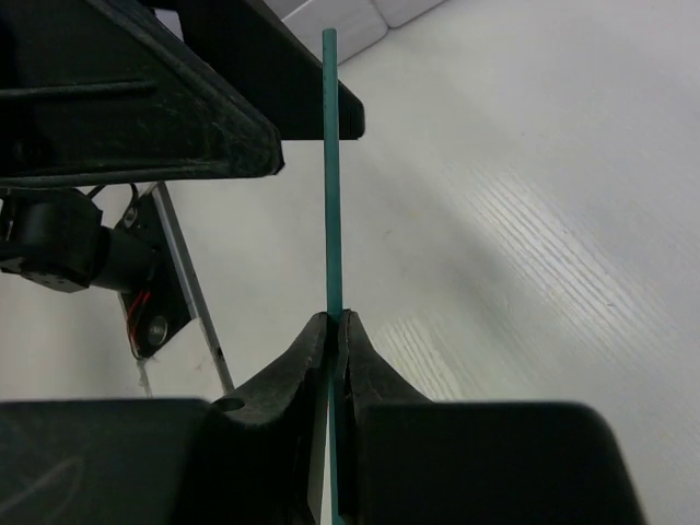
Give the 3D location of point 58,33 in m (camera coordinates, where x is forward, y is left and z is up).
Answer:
(0.110, 0.076, 0.060)

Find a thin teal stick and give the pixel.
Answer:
(330,153)

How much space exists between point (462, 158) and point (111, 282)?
1.160ft

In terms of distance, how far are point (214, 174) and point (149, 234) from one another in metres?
0.415

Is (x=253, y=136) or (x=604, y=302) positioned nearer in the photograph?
(x=253, y=136)

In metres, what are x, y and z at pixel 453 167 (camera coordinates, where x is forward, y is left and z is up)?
(0.317, -0.074, 0.072)

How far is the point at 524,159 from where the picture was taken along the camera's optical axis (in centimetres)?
29.1

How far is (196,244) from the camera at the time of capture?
447 millimetres

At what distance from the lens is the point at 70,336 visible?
0.546 meters

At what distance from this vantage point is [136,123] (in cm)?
11.5

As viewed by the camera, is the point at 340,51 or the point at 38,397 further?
the point at 38,397

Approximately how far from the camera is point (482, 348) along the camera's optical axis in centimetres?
27.3

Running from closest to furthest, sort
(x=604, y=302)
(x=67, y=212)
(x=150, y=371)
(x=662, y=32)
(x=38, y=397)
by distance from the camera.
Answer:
(x=604, y=302)
(x=662, y=32)
(x=67, y=212)
(x=150, y=371)
(x=38, y=397)

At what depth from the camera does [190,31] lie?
16.8cm

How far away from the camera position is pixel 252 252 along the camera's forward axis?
0.402 m

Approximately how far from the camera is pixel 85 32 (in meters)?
0.109

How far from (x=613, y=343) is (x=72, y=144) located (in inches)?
10.38

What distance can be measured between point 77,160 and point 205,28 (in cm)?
7.8
